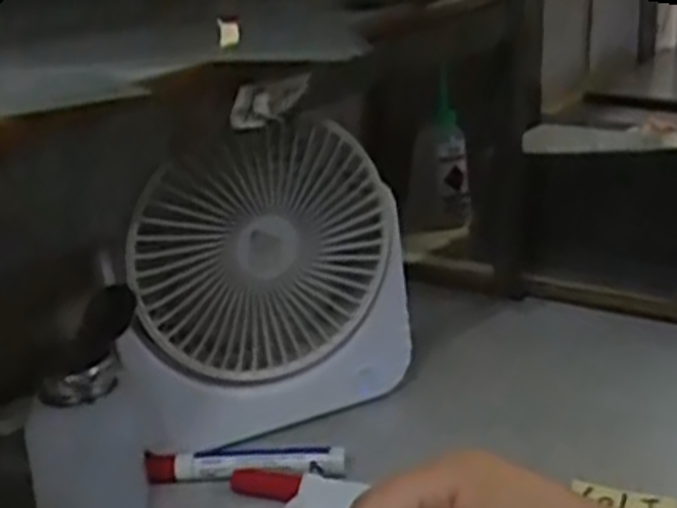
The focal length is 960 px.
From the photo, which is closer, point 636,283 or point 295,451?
point 295,451

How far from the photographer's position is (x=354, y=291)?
617 millimetres

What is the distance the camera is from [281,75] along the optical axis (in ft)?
1.484

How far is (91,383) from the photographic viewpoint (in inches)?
19.59

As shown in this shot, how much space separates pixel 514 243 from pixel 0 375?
0.423 metres

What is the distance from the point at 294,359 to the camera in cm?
60.5

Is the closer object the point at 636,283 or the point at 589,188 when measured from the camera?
the point at 636,283

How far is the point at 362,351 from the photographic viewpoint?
25.22 inches

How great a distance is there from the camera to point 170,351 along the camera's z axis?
22.15 inches

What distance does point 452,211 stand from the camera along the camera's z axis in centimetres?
100.3

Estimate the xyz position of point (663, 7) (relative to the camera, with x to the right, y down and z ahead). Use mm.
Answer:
(514, -390, 1499)

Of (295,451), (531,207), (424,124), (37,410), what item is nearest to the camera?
(37,410)

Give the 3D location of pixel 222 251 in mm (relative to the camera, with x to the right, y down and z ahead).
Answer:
(-69, -1, 572)

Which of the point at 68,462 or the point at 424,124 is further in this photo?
the point at 424,124

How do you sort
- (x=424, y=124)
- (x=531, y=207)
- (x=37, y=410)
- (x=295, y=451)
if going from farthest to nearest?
(x=424, y=124) > (x=531, y=207) > (x=295, y=451) > (x=37, y=410)

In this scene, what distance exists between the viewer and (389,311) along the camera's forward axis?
63.0 centimetres

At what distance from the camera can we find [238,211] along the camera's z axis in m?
0.559

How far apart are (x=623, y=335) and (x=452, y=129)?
0.301 m

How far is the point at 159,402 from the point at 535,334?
30.1 centimetres

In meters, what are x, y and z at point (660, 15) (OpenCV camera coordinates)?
(0.513, -0.381, 1.511)

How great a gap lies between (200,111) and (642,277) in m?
0.498

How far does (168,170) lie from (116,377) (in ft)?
0.392

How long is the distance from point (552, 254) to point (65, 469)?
1.599 feet
